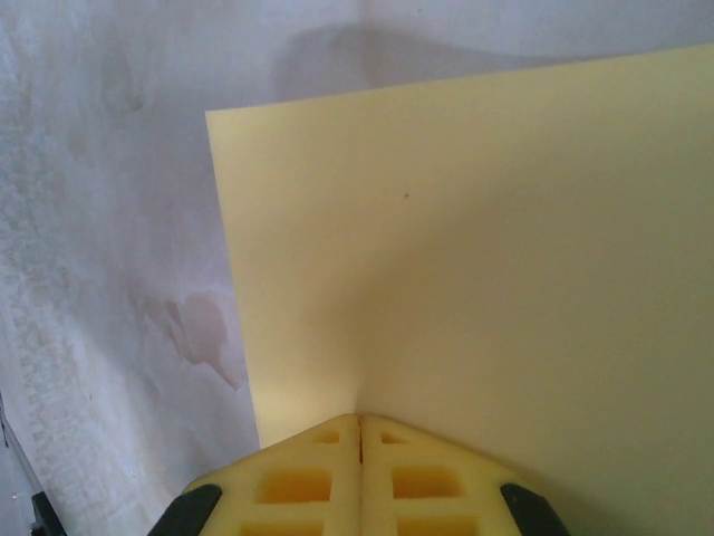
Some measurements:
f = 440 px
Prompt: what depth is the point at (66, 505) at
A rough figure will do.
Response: 14 inches

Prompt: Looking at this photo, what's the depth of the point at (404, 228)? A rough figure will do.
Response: 3 inches

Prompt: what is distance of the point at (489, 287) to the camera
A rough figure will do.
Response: 3 inches

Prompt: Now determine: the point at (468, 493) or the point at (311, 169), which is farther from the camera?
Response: The point at (311, 169)

